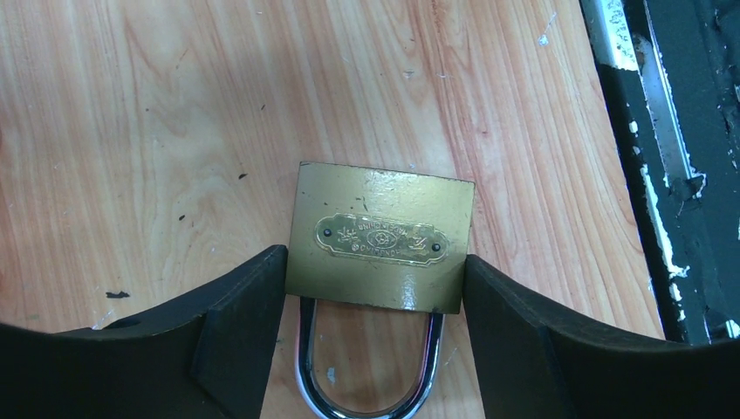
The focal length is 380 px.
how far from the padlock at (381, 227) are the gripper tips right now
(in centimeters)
1.8 cm
